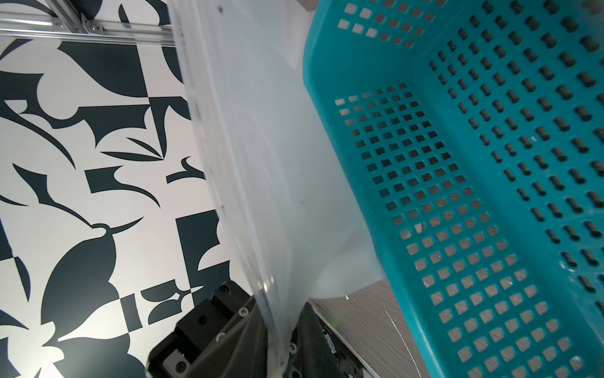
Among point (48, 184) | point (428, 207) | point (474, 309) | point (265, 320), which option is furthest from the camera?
point (48, 184)

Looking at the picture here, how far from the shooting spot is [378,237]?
15.2cm

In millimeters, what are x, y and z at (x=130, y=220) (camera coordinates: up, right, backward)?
(-76, -436, -576)

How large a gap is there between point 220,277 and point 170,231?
7.99 inches

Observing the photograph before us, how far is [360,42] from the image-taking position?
0.591 feet

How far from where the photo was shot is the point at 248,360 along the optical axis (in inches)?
2.54

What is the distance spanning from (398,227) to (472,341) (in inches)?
2.99

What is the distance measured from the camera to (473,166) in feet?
0.582

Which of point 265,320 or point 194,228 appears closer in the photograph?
point 265,320

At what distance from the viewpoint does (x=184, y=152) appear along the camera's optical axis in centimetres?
62.6

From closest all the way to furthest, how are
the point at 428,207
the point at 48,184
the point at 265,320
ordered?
the point at 265,320
the point at 428,207
the point at 48,184

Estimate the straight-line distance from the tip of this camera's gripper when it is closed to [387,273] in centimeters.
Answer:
8.7

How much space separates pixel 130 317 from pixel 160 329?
0.086 meters

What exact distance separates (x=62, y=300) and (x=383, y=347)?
0.736 m

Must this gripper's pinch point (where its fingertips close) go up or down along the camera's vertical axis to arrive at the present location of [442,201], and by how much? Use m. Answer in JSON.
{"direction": "up", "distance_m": 0.042}

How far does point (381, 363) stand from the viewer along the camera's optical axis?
0.346 metres

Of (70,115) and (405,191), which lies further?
(70,115)

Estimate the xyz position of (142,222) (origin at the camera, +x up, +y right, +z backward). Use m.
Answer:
(-0.082, -0.411, -0.588)

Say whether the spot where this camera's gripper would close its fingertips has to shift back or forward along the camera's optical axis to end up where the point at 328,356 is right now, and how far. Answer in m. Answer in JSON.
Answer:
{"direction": "back", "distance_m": 0.030}

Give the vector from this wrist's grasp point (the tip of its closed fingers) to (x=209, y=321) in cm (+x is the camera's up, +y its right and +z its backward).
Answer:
(-3.6, -5.8, -5.5)

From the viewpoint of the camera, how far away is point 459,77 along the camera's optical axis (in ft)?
0.582

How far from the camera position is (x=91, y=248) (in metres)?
0.542

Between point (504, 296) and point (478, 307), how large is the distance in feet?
0.072

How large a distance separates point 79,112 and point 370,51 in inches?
27.11

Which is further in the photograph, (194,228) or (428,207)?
(194,228)

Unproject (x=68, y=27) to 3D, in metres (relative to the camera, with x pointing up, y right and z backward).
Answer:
(0.342, -0.499, -0.474)

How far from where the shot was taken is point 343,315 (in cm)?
42.2
